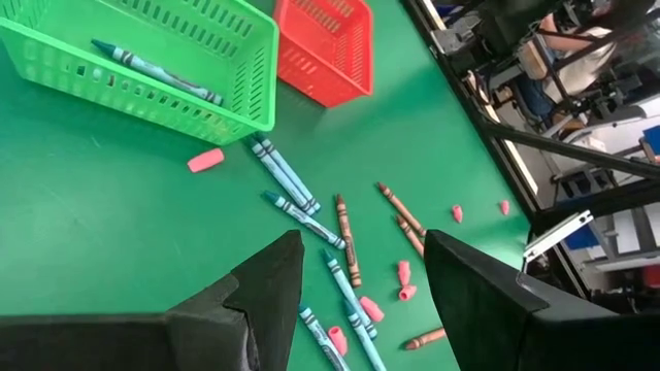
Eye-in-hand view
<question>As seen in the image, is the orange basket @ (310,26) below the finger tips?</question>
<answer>No.</answer>
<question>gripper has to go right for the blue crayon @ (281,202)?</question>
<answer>no</answer>
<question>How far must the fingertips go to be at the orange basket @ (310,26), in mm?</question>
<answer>About 381 millimetres.</answer>
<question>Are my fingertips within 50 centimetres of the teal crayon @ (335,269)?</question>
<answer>yes</answer>
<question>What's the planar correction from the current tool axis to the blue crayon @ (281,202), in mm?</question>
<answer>In gripper coordinates, pointing the fingers straight at the blue crayon @ (281,202) calls for a shift of 55 millimetres left and 53 millimetres down.</answer>
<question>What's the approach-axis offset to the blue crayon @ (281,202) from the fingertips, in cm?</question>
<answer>The blue crayon @ (281,202) is 16.7 centimetres ahead.</answer>
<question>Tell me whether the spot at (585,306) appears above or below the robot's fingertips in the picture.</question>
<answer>The spot at (585,306) appears below the robot's fingertips in the picture.</answer>
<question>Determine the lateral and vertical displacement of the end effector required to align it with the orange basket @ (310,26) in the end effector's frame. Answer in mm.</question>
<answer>It's 39 millimetres left and 104 millimetres up in the gripper's frame.</answer>
